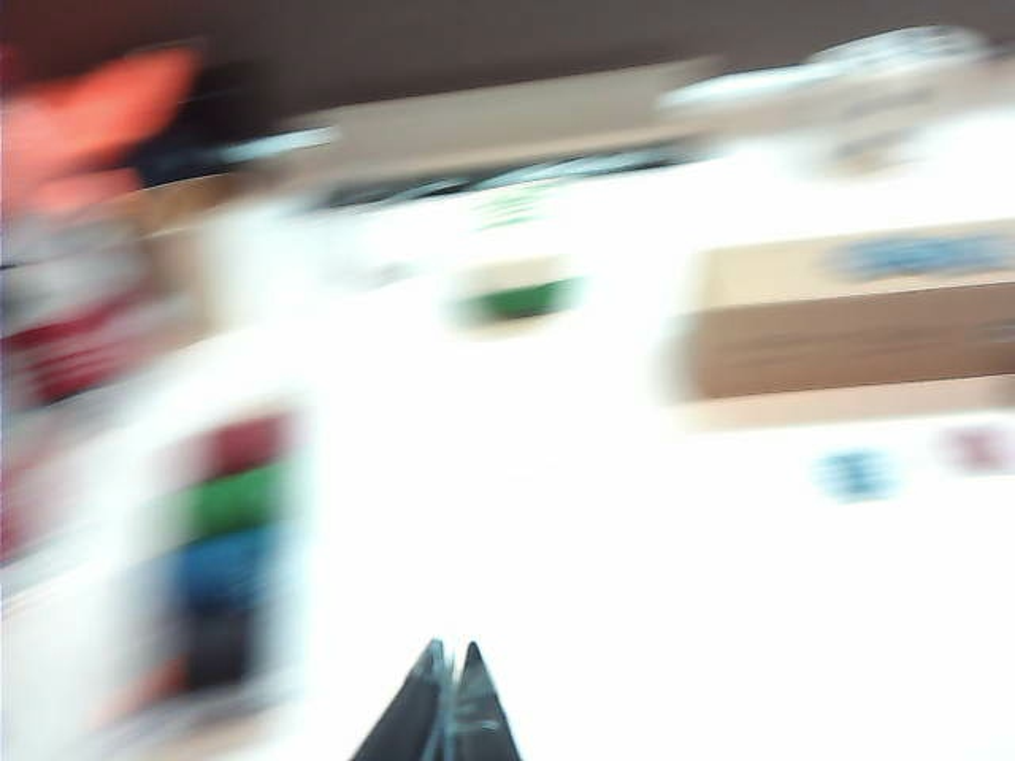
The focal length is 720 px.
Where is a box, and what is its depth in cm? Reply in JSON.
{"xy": [885, 305], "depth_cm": 39.6}
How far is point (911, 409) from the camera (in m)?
0.42
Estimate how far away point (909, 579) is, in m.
0.34
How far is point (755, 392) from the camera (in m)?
0.43
